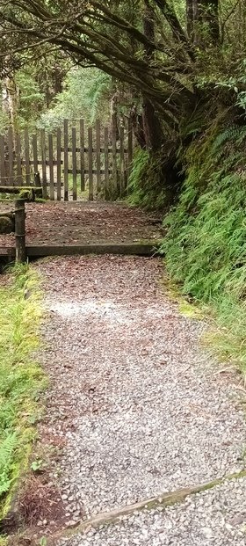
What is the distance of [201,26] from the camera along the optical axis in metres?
7.03

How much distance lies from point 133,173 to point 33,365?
8.48 meters

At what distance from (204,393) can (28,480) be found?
1.47 m

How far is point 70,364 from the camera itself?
171 inches

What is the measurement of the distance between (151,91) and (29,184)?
558 centimetres

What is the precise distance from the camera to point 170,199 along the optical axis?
1001cm

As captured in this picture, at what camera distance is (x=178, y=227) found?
7455mm

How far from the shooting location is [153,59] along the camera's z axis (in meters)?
8.19

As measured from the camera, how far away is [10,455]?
10.6 feet

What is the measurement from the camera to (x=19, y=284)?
6.65 metres

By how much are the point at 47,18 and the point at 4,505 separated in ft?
20.3

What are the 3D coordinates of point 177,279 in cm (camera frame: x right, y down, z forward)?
(67, 6, 636)

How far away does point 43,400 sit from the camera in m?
3.80

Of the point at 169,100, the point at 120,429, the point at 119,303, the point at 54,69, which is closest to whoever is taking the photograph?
the point at 120,429

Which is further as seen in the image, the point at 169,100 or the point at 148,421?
the point at 169,100

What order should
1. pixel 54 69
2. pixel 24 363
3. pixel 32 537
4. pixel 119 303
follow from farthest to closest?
pixel 54 69 > pixel 119 303 > pixel 24 363 > pixel 32 537

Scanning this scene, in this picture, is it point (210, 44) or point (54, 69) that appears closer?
point (210, 44)

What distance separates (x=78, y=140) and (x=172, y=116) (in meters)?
5.07

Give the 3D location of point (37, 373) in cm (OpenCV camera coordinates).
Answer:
(-68, 78, 417)

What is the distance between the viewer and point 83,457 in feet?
10.5

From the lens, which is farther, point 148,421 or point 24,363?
point 24,363

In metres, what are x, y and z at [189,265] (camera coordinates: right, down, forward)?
(0.80, -0.11, 6.28)

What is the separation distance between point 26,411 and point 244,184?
3.65 meters
